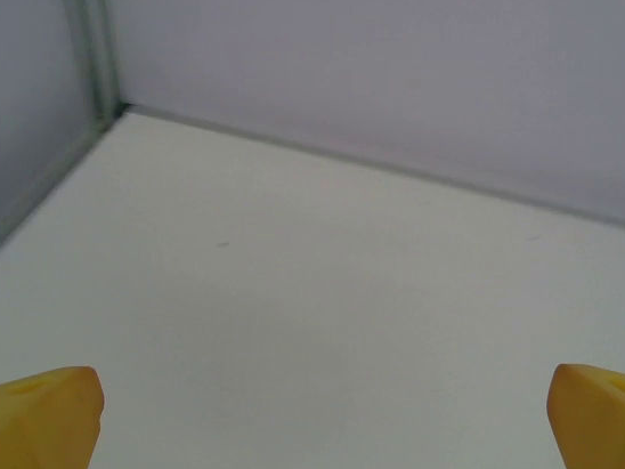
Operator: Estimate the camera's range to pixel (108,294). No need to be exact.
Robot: Maybe 31 cm.
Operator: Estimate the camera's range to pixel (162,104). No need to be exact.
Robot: Maybe 50 cm.
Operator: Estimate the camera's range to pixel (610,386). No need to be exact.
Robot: Maybe 8 cm.
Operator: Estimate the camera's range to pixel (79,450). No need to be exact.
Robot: Maybe 9 cm.
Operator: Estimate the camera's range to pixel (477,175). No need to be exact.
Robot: Maybe 50 cm.
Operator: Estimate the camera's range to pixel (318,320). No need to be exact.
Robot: Maybe 33 cm.
